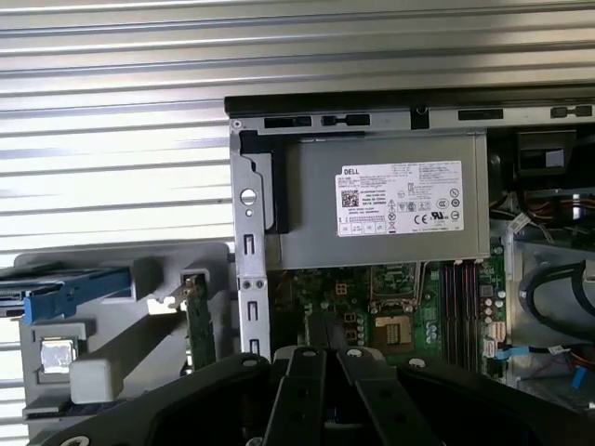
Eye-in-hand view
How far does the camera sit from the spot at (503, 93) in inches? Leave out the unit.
8.2

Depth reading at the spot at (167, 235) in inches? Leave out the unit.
14.9

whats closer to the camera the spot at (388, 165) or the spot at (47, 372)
spot at (388, 165)

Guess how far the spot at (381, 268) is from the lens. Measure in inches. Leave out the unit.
14.5

